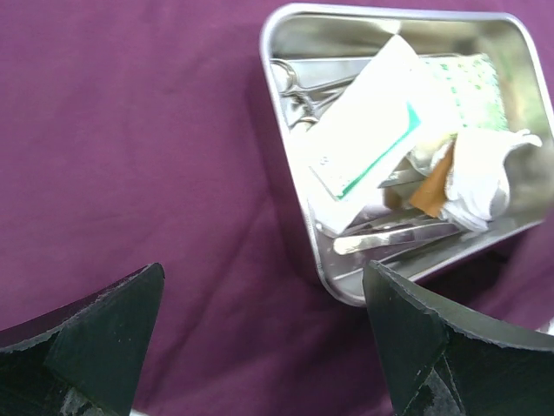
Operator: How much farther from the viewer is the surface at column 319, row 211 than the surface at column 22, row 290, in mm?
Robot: That's about 61mm.
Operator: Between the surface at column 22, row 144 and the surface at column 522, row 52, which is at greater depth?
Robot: The surface at column 522, row 52 is further away.
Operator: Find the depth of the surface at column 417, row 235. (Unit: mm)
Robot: Approximately 236mm.
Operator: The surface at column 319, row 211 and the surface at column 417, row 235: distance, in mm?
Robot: ~79mm
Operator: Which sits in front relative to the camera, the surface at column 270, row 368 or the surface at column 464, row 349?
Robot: The nearer one is the surface at column 464, row 349.
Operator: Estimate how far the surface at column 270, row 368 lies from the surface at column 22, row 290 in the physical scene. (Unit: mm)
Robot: Somewhere around 126mm.
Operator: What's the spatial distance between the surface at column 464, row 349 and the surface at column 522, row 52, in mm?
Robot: Just about 294mm.
